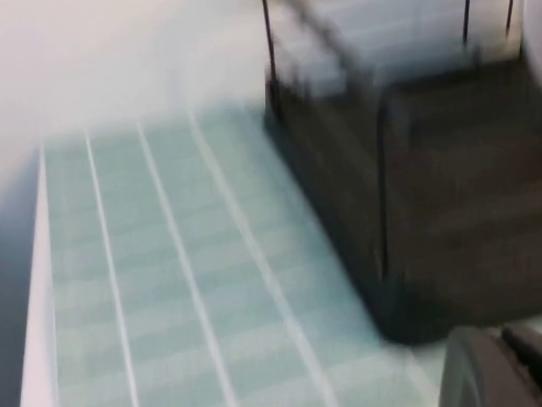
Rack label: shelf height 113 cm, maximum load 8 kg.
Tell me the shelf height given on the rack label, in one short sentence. The shelf height is 113 cm.
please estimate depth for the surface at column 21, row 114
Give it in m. 0.579 meters
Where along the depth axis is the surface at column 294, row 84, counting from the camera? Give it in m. 0.563 meters
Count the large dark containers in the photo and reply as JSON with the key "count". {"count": 1}
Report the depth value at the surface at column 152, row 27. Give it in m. 0.575 meters
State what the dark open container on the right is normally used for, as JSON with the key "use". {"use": "holding or storing items"}
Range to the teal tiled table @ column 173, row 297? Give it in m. 0.397 meters
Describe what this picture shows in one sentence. A blurry close-up shows a dark, open, rack-like container on a pale green surface with white lines, with part of a dark gripper at the lower right.
